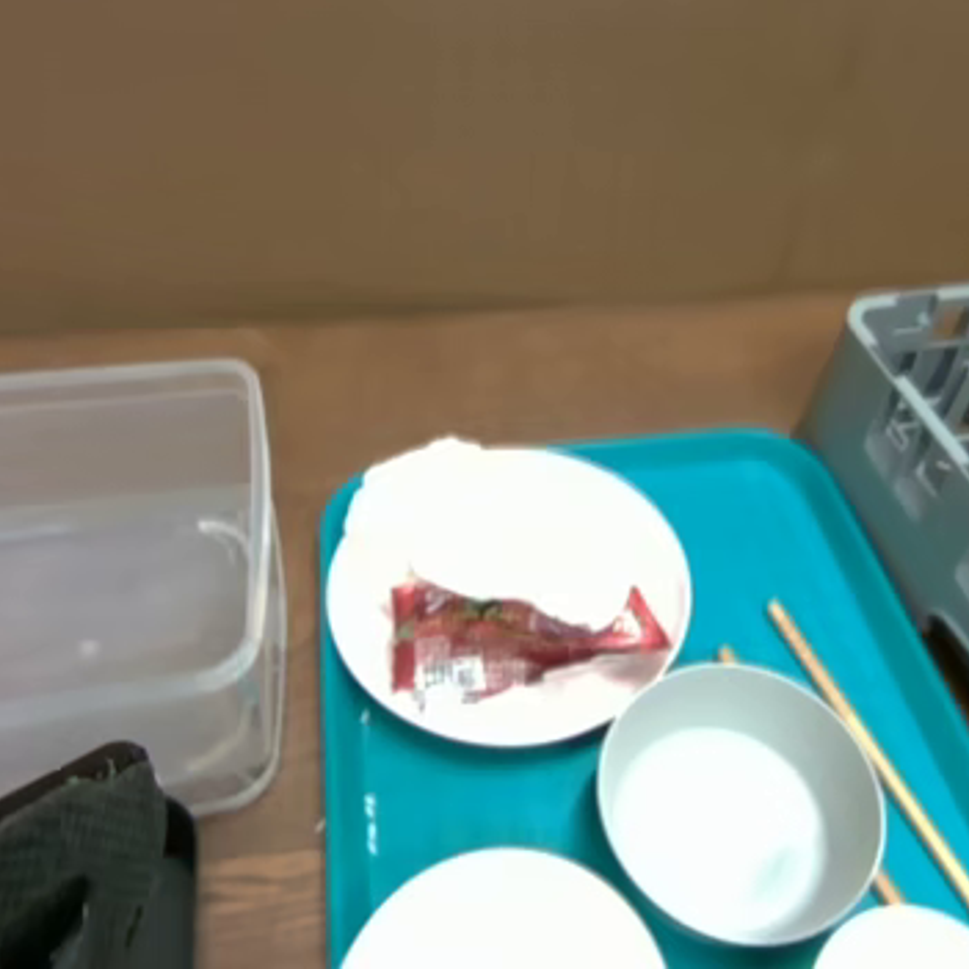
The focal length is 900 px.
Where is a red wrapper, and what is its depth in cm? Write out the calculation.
Pixel: (476, 647)
Edges: (397, 638), (661, 649)
Size in the image = sqrt((661 - 397)^2 + (649 - 638)^2) = 264 px
Actual size ≈ 12.8 cm
Depth = focal length * actual size / size in the image = 900 * 12.8 / 264 = 43.6 cm
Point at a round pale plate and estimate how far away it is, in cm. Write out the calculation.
Pixel: (545, 503)
Edges: (365, 689), (663, 519)
Size in the image = sqrt((663 - 365)^2 + (689 - 519)^2) = 343 px
Actual size ≈ 18.1 cm
Depth = focal length * actual size / size in the image = 900 * 18.1 / 343 = 47.5 cm
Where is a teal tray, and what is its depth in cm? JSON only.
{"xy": [434, 799], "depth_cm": 40.6}
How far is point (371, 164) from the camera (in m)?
0.56
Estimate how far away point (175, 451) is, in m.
0.47
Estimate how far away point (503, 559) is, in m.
0.44
